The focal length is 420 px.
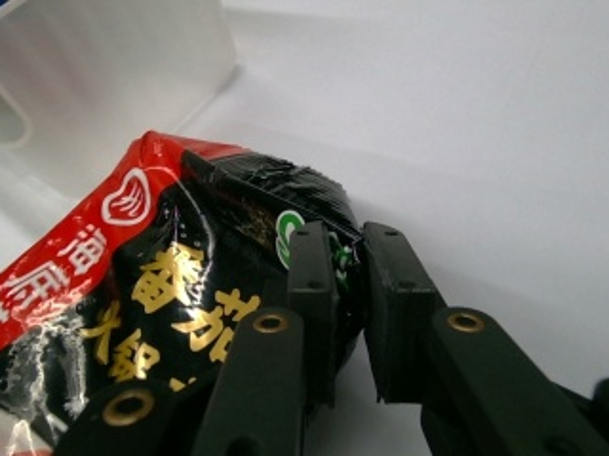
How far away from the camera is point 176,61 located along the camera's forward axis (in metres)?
0.212

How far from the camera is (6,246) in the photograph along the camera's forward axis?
0.724ft

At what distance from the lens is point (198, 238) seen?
0.355 ft

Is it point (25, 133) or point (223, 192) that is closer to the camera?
point (223, 192)

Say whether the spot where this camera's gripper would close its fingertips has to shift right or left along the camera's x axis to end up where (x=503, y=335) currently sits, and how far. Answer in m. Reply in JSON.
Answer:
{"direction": "right", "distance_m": 0.022}

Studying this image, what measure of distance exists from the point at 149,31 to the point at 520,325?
0.197 metres

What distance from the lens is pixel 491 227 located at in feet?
0.497

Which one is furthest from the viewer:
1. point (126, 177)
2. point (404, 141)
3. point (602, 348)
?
point (404, 141)

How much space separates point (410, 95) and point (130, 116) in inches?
5.42

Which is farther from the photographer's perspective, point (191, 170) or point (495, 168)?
point (495, 168)

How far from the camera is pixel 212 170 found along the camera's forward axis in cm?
14.1

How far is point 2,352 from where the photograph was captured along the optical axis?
0.358 ft

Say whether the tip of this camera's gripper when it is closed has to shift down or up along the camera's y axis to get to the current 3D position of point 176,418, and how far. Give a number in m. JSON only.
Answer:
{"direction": "down", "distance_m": 0.019}

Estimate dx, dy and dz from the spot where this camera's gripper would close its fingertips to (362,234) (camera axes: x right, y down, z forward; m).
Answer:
(0.004, -0.005, -0.009)

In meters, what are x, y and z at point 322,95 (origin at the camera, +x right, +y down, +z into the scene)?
(0.010, -0.070, 0.220)

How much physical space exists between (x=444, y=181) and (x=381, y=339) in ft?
0.355

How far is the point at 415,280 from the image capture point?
7.7cm

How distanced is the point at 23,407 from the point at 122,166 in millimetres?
95

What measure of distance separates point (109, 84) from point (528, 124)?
0.185 metres

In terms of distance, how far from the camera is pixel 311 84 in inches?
8.97

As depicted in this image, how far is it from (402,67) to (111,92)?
0.472 ft

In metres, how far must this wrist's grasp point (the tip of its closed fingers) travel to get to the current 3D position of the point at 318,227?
0.014

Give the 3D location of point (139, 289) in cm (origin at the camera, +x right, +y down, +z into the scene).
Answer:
(-4.1, 1.5, 10.4)

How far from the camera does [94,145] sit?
19.4 centimetres

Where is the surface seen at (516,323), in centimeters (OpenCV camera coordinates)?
(6.8, 3.1, 13.1)

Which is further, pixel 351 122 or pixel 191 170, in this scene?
pixel 351 122

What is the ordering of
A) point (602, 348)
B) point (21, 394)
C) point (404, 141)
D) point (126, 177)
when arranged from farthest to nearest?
point (404, 141), point (126, 177), point (602, 348), point (21, 394)
